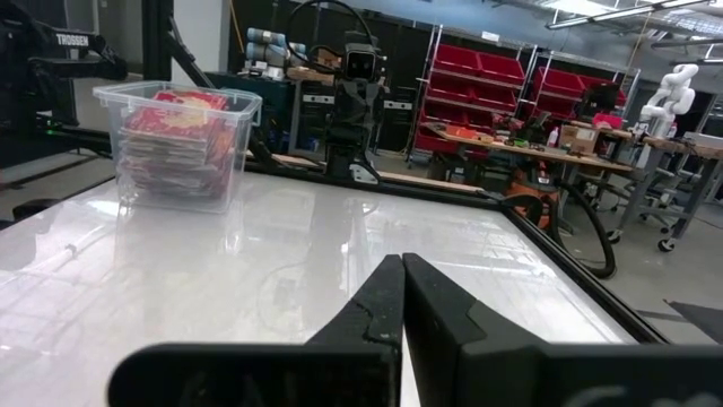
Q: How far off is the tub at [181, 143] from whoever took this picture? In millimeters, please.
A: 470
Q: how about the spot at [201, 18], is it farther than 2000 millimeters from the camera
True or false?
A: true
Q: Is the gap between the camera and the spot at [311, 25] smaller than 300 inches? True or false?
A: true
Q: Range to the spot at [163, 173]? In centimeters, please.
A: 49.0
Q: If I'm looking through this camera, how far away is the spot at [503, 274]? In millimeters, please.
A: 517
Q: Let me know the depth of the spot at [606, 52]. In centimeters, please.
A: 466.9
